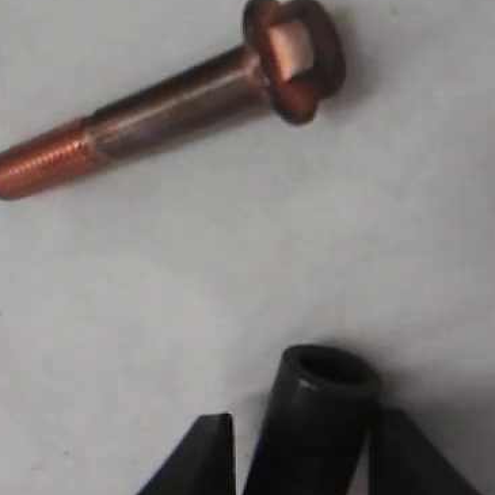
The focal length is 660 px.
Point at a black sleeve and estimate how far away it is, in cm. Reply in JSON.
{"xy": [305, 473], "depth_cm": 10.8}
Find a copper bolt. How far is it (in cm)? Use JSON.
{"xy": [171, 94], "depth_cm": 10.9}
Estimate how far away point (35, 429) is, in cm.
14.6
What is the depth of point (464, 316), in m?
0.11
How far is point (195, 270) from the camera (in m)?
0.13
